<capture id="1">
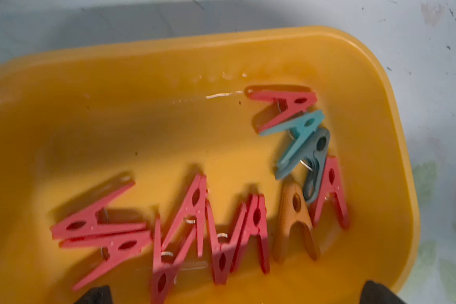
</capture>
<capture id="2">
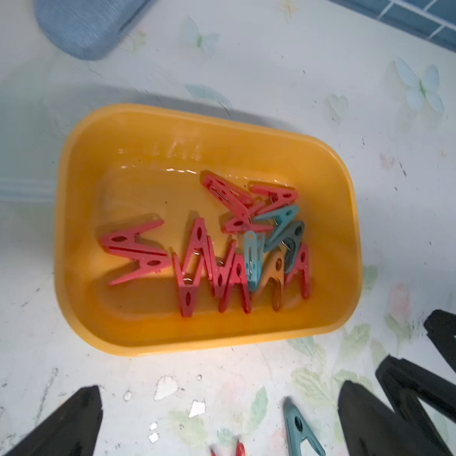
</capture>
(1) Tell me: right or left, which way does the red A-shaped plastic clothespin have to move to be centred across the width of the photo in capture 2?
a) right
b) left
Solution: a
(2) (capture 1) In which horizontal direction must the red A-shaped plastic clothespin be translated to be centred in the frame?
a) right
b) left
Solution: b
